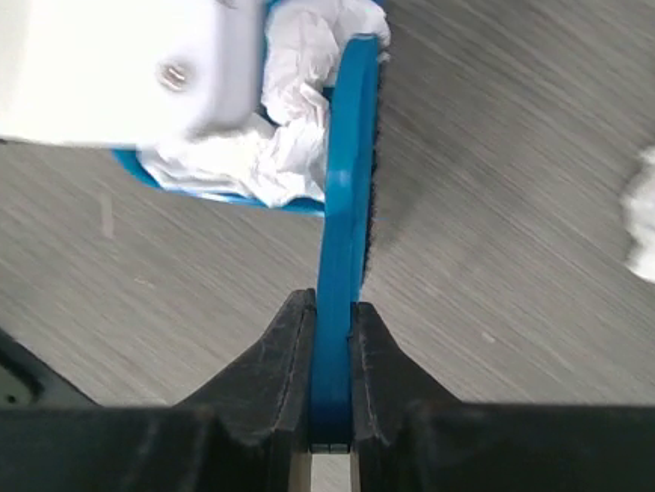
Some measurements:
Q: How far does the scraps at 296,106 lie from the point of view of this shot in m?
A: 0.209 meters
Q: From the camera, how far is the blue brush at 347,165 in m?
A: 0.143 meters
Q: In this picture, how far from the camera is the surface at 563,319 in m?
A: 0.266 meters
